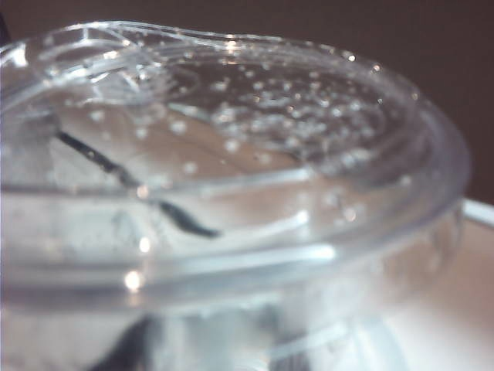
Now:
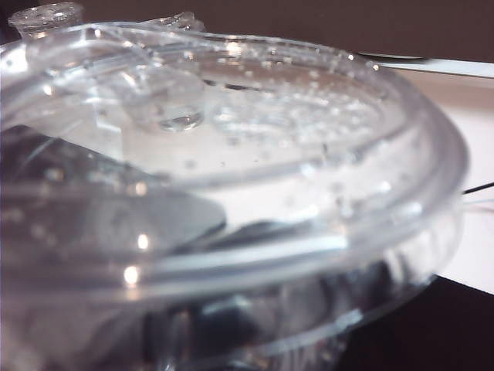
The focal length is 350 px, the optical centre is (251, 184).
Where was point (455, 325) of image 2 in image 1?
out of view
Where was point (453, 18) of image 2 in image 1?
out of view
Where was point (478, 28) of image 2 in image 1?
out of view
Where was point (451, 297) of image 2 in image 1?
out of view
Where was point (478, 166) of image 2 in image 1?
out of view
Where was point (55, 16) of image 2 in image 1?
out of view
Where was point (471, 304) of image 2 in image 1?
out of view
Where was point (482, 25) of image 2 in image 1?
out of view
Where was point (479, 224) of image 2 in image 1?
out of view
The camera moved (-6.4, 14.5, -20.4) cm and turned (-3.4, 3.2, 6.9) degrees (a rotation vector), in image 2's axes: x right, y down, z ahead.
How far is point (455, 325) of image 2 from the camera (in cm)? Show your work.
Match in image 1: out of view, so can't triangulate
Depth ≈ 18.5 cm
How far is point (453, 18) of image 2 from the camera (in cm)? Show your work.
Match in image 1: out of view, so can't triangulate
Depth ≈ 41.8 cm
